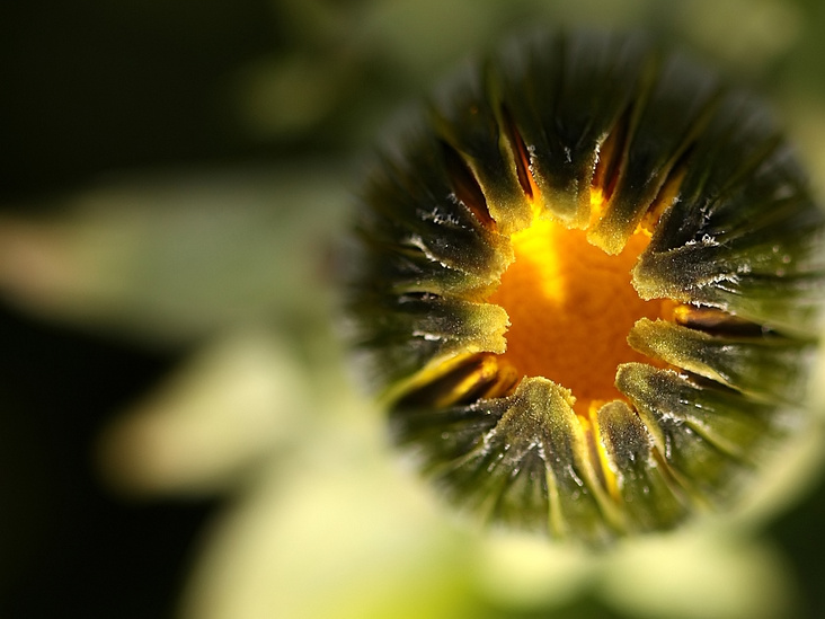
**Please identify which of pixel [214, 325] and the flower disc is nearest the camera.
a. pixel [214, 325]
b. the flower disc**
b

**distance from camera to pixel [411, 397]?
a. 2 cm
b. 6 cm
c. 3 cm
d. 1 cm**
b

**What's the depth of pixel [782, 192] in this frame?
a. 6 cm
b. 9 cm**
a

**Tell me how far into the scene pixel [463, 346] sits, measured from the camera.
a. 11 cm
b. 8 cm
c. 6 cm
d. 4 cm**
c

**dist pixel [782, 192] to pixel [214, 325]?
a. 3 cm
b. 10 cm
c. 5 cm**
a

